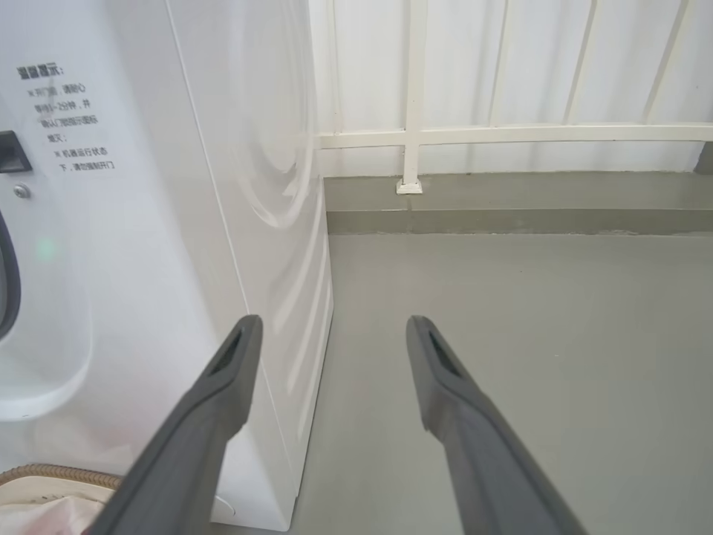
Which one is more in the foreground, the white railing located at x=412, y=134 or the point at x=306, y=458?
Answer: The point at x=306, y=458, by the look of it.
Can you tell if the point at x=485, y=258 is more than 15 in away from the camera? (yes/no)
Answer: yes
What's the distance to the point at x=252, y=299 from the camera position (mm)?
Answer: 264 mm from the camera.
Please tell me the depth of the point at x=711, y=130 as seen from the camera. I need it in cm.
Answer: Somewhere near 92 cm.
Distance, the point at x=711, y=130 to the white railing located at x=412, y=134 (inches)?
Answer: Estimated: 29 in.
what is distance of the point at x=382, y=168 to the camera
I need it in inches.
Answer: The point at x=382, y=168 sits about 40 in away.
